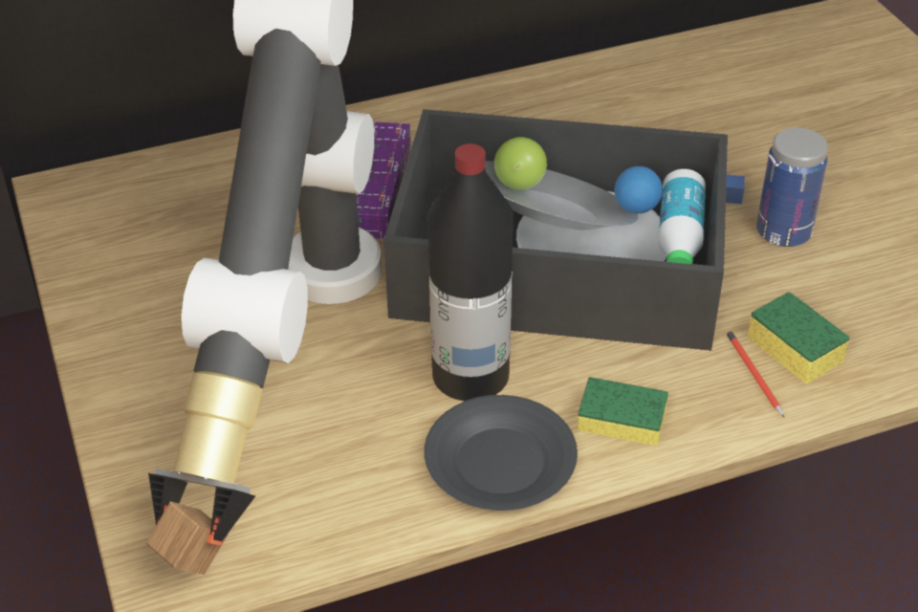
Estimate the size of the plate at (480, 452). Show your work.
Actual span ≈ 16.2 cm
Edges: (424, 452), (577, 452)
Span in pixels = 577 − 424 = 153 px
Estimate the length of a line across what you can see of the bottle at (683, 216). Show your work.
Actual span ≈ 5.0 cm
Edges: (659, 215), (702, 217)
Span in pixels = √((702 − 659)² + (217 − 215)²) = 43 px
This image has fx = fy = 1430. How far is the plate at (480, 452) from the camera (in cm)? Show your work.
Distance = focal length × actual span ÷ span in pixels = 1430 × 16.2 ÷ 153 = 151.4 cm
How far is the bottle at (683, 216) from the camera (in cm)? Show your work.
Distance = focal length × actual span ÷ span in pixels = 1430 × 5.0 ÷ 43 = 166.3 cm
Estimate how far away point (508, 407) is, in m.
1.570
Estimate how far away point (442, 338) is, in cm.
154.8
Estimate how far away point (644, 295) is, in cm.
161.1
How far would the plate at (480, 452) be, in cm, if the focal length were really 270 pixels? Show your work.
Distance = focal length × actual span ÷ span in pixels = 270 × 16.2 ÷ 153 = 28.6 cm
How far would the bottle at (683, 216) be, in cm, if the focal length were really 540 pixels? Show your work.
Distance = focal length × actual span ÷ span in pixels = 540 × 5.0 ÷ 43 = 62.8 cm
